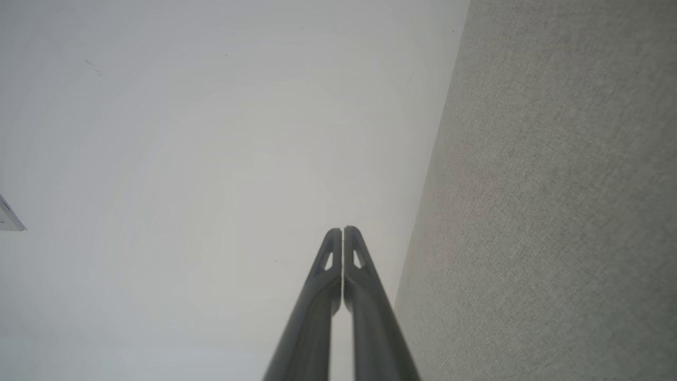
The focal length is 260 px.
Can you tell how far the surface at <277, 80> is from the camera? Give it in cm. No need to be exact.
approximately 54 cm
Tell me the distance from the viewpoint to the surface at <232, 296>. Give it in cm. No need to be exact.
approximately 80 cm
How much distance separates the camera from the surface at <366, 94>? Give it in cm. No need to be exact.
approximately 56 cm
From the camera's viewpoint, is the surface at <469, 273> closer in than the surface at <506, 128>?
no
Under 120 cm from the camera, the surface at <235, 43>?
yes
